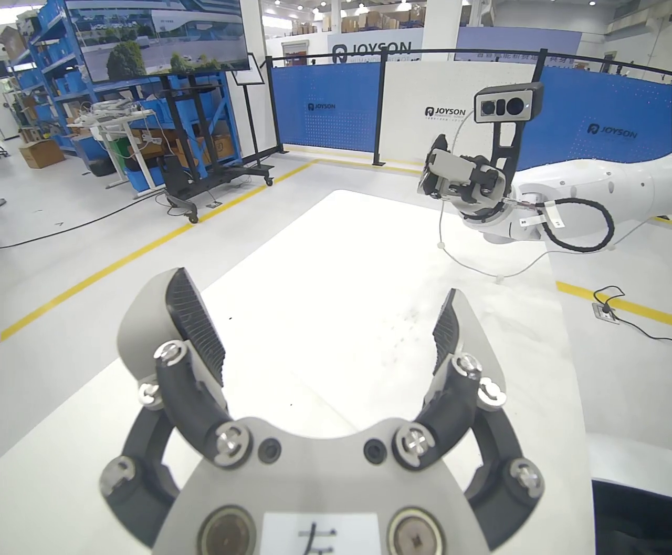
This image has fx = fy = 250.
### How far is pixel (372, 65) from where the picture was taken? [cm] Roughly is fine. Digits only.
262

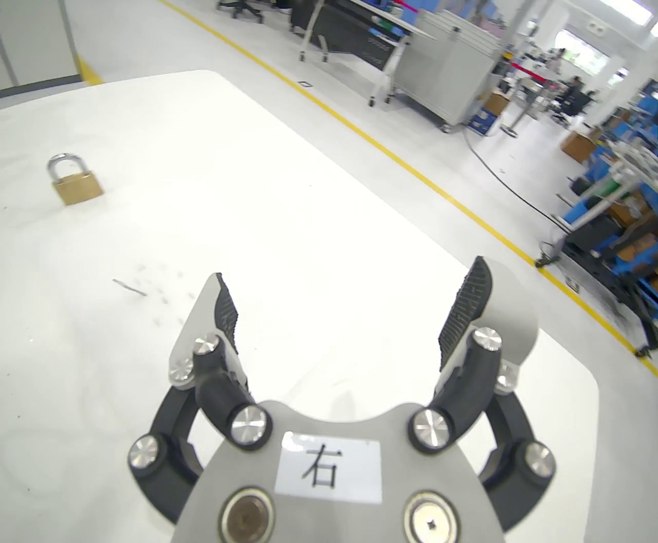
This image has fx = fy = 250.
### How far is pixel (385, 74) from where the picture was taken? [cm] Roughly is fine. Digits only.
246

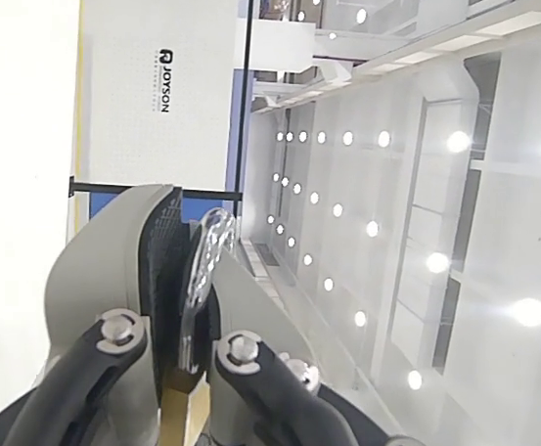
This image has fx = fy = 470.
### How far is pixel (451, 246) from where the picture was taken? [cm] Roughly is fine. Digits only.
812

